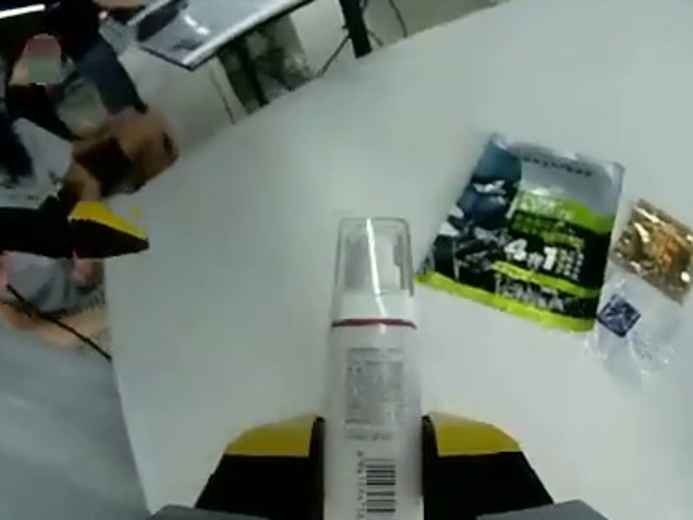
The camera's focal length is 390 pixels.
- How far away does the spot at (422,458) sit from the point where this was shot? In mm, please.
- Maybe 99 mm.
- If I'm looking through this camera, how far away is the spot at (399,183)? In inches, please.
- It's about 12.2 in away.
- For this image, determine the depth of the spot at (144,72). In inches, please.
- I'd estimate 55.5 in.
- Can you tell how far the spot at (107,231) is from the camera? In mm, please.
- The depth is 172 mm.
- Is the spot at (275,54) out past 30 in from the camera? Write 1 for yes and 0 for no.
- 1
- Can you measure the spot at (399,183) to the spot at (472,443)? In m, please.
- Around 0.248 m, point to point.
